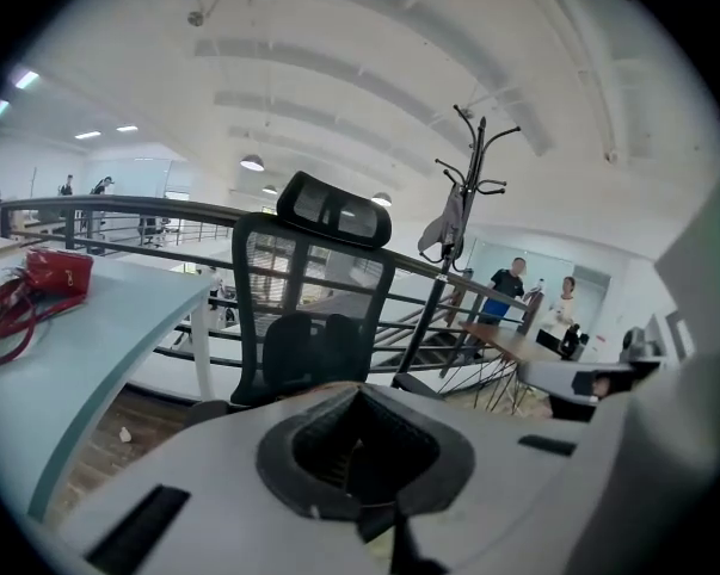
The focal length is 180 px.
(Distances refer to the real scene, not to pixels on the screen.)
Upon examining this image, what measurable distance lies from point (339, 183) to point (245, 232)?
17.655 feet

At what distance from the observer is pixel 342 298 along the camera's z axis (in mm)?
551

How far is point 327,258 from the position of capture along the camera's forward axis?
1.690 feet

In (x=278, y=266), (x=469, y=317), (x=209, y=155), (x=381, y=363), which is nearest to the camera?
(x=278, y=266)

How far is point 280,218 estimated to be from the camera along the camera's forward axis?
0.417 metres

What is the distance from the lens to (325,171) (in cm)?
450.8

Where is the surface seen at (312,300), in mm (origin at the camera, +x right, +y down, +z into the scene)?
(-135, 35, 497)

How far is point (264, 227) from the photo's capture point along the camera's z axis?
1.336 ft

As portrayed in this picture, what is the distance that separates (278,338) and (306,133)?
481.5 cm

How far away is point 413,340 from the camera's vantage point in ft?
2.436

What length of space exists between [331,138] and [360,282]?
4.580m

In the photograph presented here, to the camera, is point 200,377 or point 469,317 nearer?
point 200,377

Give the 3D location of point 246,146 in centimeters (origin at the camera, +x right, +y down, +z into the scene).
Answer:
(-287.2, -367.9, 348.0)

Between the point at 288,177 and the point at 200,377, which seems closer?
the point at 200,377

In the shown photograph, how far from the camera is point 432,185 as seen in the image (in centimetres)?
411.5

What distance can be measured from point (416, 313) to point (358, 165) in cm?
404.6

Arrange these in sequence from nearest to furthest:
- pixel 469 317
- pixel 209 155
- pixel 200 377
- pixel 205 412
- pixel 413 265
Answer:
pixel 205 412 < pixel 200 377 < pixel 413 265 < pixel 469 317 < pixel 209 155

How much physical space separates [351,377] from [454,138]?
4.051 metres

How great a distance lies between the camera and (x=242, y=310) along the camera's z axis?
0.386 m

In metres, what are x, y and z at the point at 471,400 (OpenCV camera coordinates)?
(1.080, 1.079, 1.403)

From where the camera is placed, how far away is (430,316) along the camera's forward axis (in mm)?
709

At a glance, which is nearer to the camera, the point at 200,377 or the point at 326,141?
the point at 200,377

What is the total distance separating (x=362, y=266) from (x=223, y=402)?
511 millimetres
